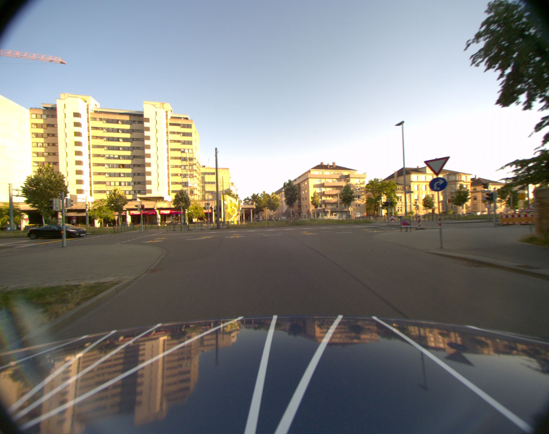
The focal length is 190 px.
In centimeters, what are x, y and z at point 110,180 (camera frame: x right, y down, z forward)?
(-5082, -1180, 5953)

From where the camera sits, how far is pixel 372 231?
17088mm

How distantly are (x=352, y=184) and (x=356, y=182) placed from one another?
162cm

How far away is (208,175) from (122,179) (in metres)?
25.9

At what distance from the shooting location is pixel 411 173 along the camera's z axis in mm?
70388

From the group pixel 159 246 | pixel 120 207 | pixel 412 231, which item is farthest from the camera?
pixel 120 207

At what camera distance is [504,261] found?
19.5 feet

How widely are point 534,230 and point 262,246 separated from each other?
38.2 ft

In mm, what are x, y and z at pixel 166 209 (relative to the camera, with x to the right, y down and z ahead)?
(-29523, -2565, 52217)

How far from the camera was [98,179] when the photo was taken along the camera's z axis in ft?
193

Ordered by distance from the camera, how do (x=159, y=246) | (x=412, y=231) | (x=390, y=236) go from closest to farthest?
(x=159, y=246) → (x=390, y=236) → (x=412, y=231)

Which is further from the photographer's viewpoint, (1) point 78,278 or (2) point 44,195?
(2) point 44,195

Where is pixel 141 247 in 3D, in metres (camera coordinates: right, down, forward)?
(-8.38, 1.74, 12.04)

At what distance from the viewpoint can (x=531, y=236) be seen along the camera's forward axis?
26.4 ft

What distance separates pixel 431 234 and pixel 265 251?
11808 mm

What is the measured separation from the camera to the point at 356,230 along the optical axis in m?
19.1

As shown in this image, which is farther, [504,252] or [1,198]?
[1,198]

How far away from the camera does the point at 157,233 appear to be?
2093 centimetres

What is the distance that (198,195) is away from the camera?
2645 inches

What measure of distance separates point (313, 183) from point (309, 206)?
7648 millimetres

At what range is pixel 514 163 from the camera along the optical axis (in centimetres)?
778

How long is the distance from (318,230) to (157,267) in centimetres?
1486

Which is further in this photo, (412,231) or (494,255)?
(412,231)
